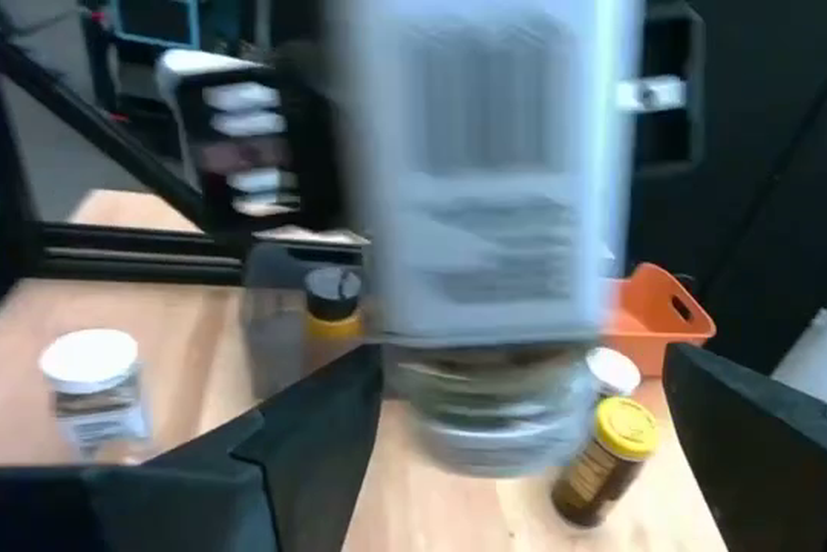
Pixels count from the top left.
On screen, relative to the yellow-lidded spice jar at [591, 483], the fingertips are higher.
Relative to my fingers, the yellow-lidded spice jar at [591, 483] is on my right.
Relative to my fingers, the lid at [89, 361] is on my left.
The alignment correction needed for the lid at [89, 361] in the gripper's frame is 24.5 cm left and 9.6 cm down.
